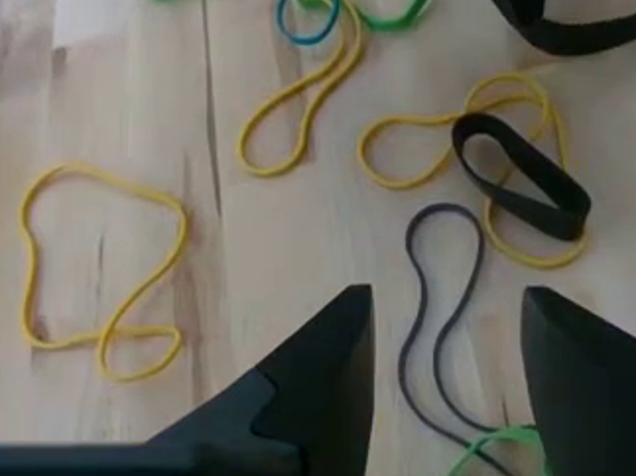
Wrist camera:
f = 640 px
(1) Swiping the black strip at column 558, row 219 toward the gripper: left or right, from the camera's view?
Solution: Left
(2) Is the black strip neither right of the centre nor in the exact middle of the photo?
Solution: No
